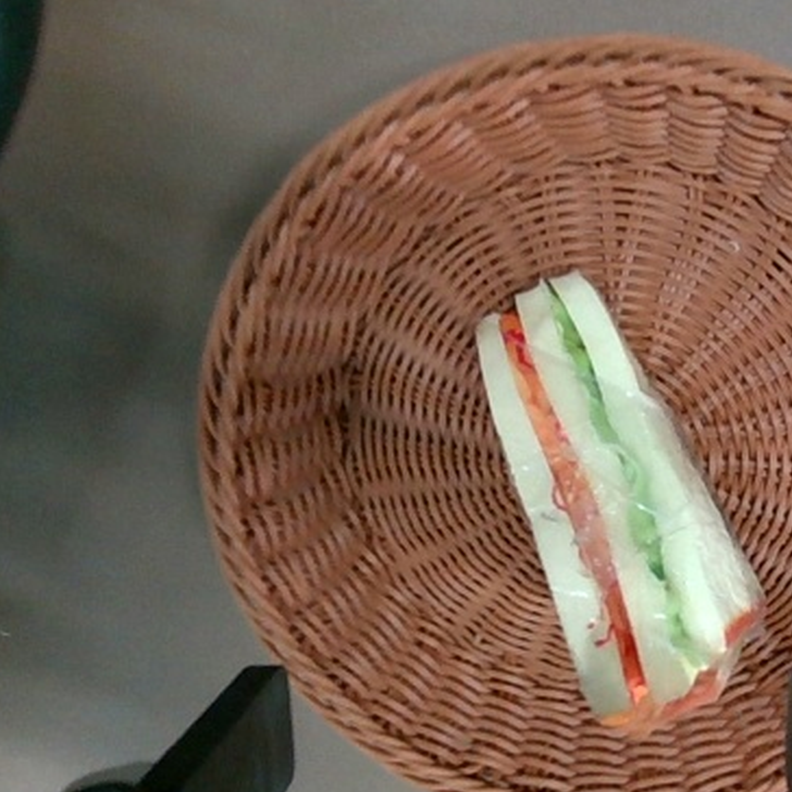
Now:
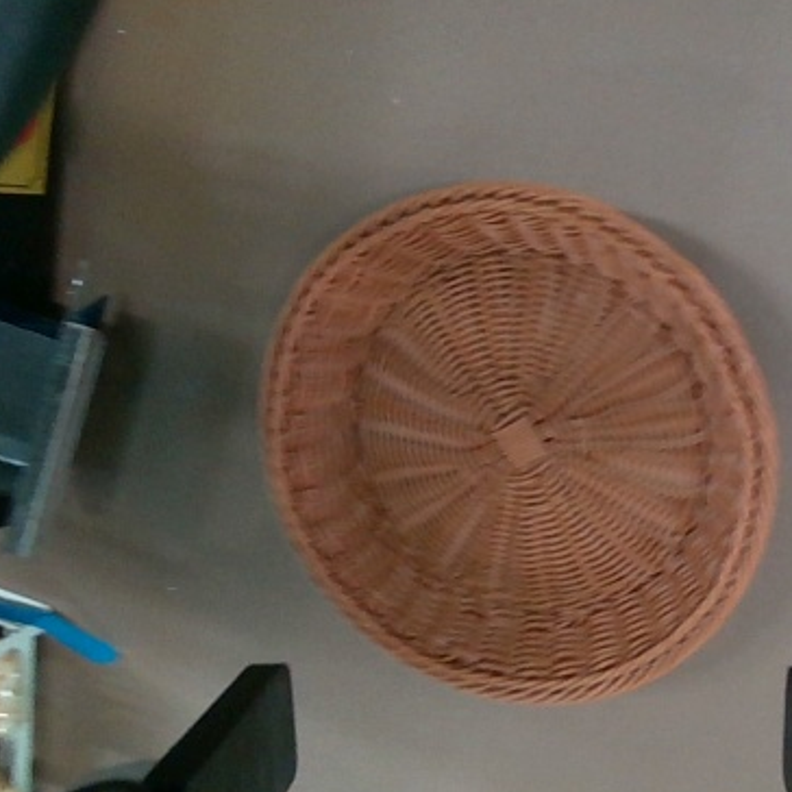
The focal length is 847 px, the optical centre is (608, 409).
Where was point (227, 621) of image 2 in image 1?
[93, 685]
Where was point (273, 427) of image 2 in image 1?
[221, 404]
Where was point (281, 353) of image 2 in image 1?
[252, 283]
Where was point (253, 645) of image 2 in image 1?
[133, 721]
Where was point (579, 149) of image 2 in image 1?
[753, 22]
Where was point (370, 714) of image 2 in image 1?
out of view
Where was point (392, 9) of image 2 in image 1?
out of view
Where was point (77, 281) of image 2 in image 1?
out of view
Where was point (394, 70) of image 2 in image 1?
out of view
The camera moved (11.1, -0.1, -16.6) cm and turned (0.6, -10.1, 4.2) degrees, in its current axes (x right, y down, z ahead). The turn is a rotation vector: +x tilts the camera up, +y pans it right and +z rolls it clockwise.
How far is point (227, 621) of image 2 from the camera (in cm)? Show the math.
Match in image 1: (93, 685)
Lens distortion: small
Without the rotation = (93, 685) rotated by (-0.6, 10.1, -4.2) degrees = (297, 701)
Disparity in y = 701 - 621 = 80 px
Pixels from centre = 701 - 409 = 292 px
Depth = (focal length * move down - pixels from centre * move ahead) / disparity = (847 * (-0.1) - 292 * (-16.6)) / 80 = (-84.7 - (-4847.2)) / 80 = 4762.5 / 80 = 59.5 cm
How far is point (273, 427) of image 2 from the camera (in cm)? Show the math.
Match in image 1: (221, 404)
Lens distortion: small
Without the rotation = (221, 404) rotated by (-0.6, 10.1, -4.2) degrees = (390, 434)
Disparity in x = 390 - 273 = 117 px
Pixels from centre = 390 - 608 = -218 px
Depth = (focal length * move right - pixels from centre * move ahead) / disparity = (847 * 11.1 - (-218) * (-16.6)) / 117 = (9401.7 - 3618.8) / 117 = 5782.9 / 117 = 49.4 cm
